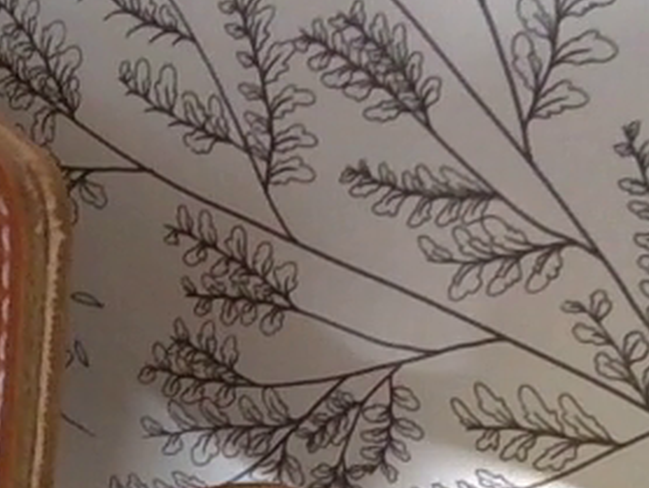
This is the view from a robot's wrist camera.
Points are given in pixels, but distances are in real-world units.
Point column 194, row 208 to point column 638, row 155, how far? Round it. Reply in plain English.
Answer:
Roughly 2 inches in a straight line.
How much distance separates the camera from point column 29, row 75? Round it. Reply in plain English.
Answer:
5 inches, roughly.
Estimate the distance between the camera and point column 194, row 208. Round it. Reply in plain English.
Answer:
About 4 inches from the camera.
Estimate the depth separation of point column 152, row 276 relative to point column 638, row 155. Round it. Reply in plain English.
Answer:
That's about 1 inch.
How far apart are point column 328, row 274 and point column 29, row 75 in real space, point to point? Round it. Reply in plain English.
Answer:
Somewhere around 2 inches.
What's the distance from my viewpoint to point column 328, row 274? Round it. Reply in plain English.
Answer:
Its depth is about 4 inches.
